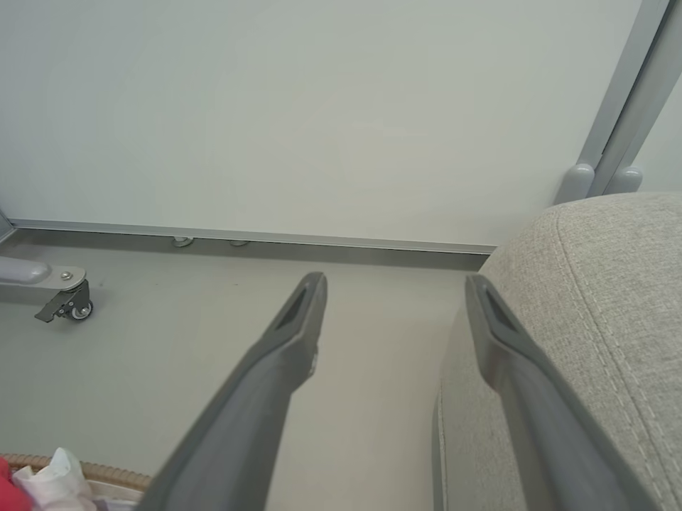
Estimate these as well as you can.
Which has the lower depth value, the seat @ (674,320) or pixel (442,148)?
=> The seat @ (674,320).
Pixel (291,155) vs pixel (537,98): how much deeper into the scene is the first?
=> 104 millimetres.
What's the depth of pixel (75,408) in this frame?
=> 482 millimetres.
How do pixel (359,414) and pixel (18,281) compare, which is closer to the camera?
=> Pixel (359,414).
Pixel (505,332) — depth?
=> 79 millimetres.
